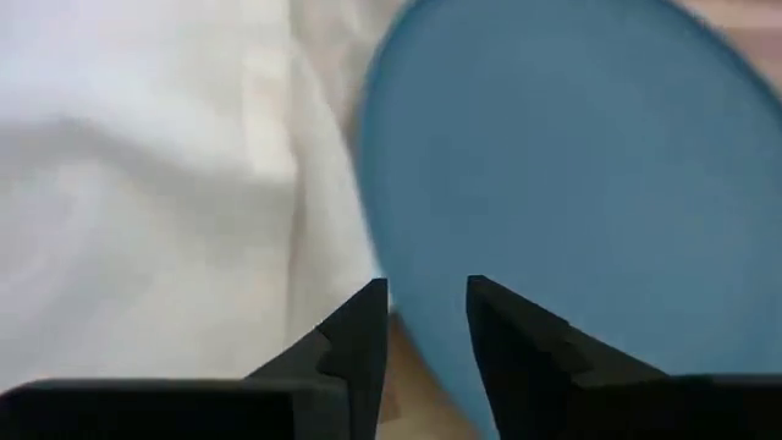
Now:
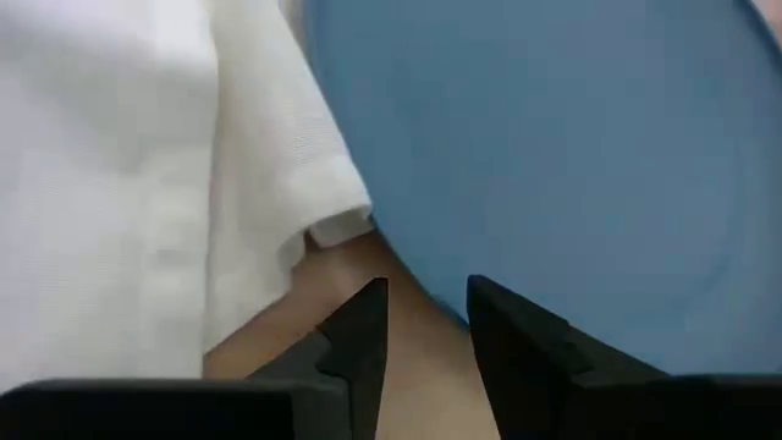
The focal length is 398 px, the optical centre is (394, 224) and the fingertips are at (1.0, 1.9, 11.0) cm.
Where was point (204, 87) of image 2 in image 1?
[283, 195]
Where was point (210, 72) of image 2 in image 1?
[289, 181]
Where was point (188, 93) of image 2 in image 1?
[271, 204]
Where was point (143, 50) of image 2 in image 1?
[242, 168]
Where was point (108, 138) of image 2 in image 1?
[211, 243]
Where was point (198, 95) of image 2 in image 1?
[278, 203]
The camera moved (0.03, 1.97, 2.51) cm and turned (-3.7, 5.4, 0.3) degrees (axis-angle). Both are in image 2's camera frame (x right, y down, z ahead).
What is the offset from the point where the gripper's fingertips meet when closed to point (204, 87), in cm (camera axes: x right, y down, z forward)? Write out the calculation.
Match in image 1: (283, 195)
Lens distortion: small
Corrected for the turn = (283, 195) rotated by (3.7, -5.4, -0.3) degrees = (240, 168)
Shift in y = 168 - 87 = 81 px
Pixels from centre = 168 - 224 = -56 px
Depth = (focal length * move down - pixels from centre * move ahead) / shift = (398 * 1.97 - (-56) * 2.51) / 81 = (784.06 - (-140.56)) / 81 = 924.62 / 81 = 11.4 cm
Right of the camera = (x - centre x) * depth / focal length = (204 - 394) * 11.4 / 398 = -5.4 cm
Down from the camera = (y - centre y) * depth / focal length = (87 - 224) * 11.4 / 398 = -3.9 cm
From the fingertips = (right, down, depth) - fingertips = (-5.4, -3.9, 11.4) - (1.0, 1.9, 11.0) = (-6.4, -5.8, 0.4) cm
Between the fingers? no
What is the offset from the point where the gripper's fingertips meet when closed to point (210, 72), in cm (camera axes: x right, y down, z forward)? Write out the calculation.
Match in image 1: (289, 181)
Lens distortion: small
Corrected for the turn = (289, 181) rotated by (3.7, -5.4, -0.3) degrees = (246, 154)
Shift in y = 154 - 72 = 82 px
Pixels from centre = 154 - 224 = -70 px
Depth = (focal length * move down - pixels from centre * move ahead) / shift = (398 * 1.97 - (-70) * 2.51) / 82 = (784.06 - (-175.7)) / 82 = 959.76 / 82 = 11.7 cm
Right of the camera = (x - centre x) * depth / focal length = (210 - 394) * 11.7 / 398 = -5.4 cm
Down from the camera = (y - centre y) * depth / focal length = (72 - 224) * 11.7 / 398 = -4.5 cm
From the fingertips = (right, down, depth) - fingertips = (-5.4, -4.5, 11.7) - (1.0, 1.9, 11.0) = (-6.4, -6.4, 0.7) cm
Between the fingers? no
